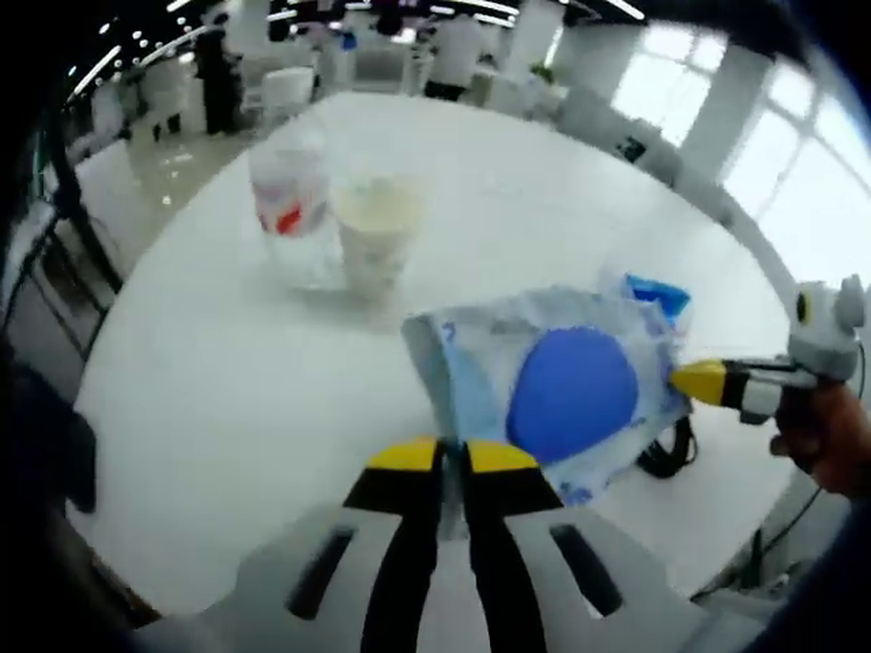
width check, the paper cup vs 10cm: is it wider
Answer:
no
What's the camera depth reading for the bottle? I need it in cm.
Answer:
16.3cm
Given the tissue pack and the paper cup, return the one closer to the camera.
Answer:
the tissue pack
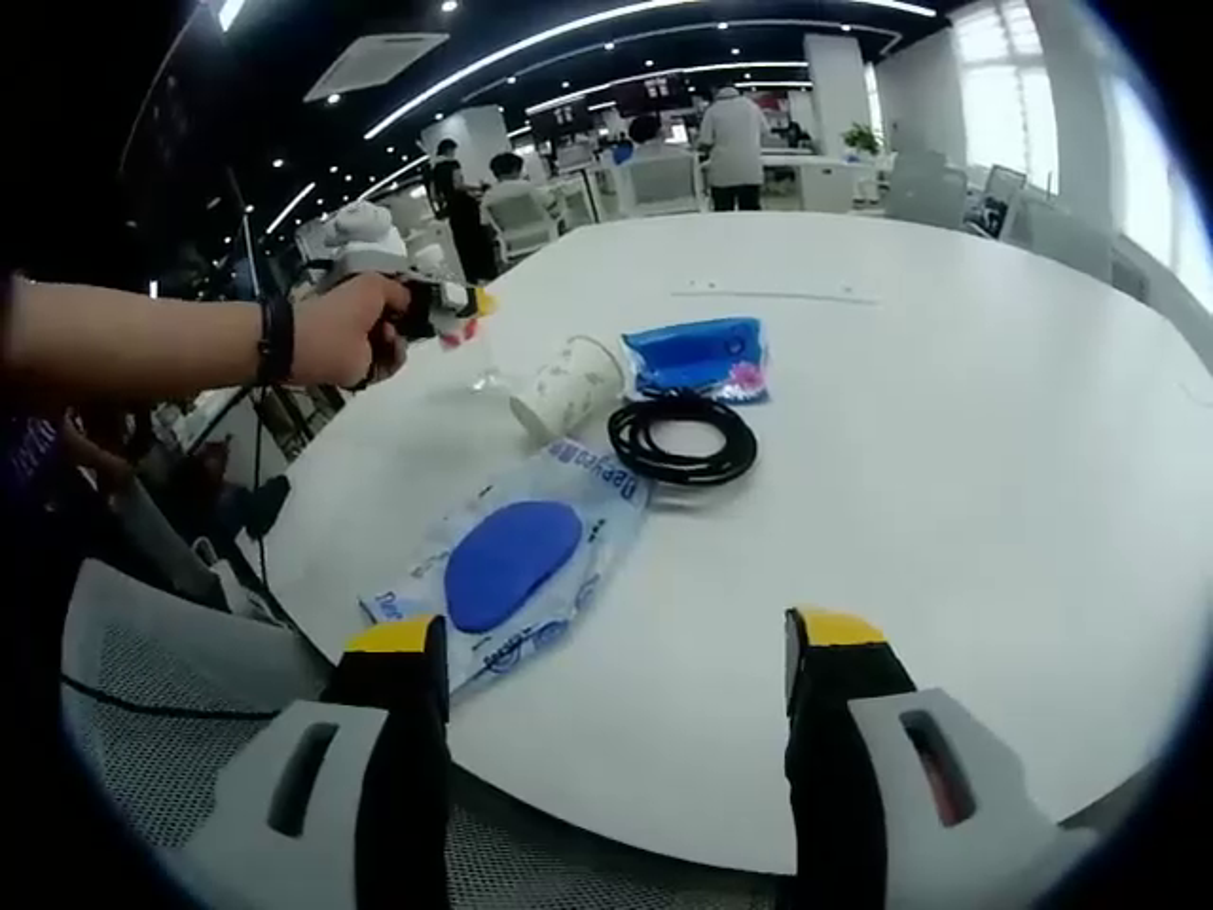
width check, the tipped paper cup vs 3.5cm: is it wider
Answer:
yes
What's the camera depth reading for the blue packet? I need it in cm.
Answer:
35.4cm
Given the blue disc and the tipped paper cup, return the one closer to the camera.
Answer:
the blue disc
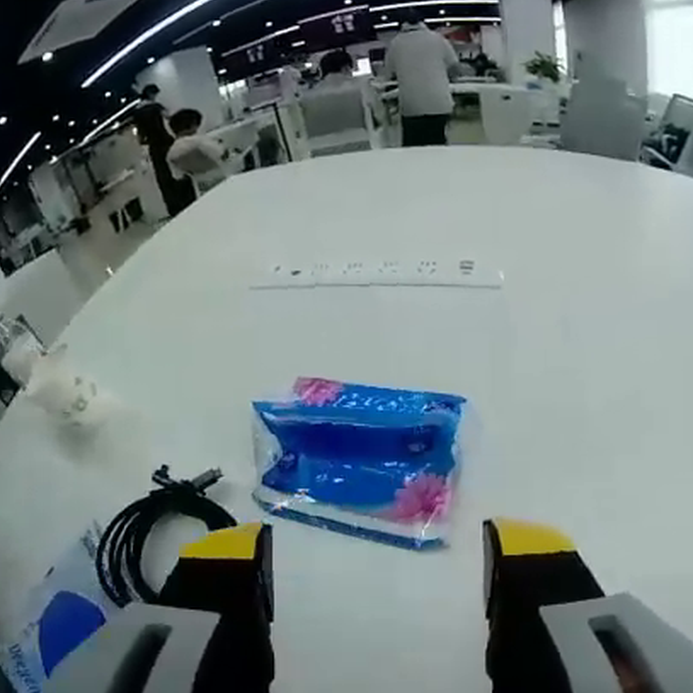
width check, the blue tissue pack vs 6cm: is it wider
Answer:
yes
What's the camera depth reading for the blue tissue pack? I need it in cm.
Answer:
20.7cm
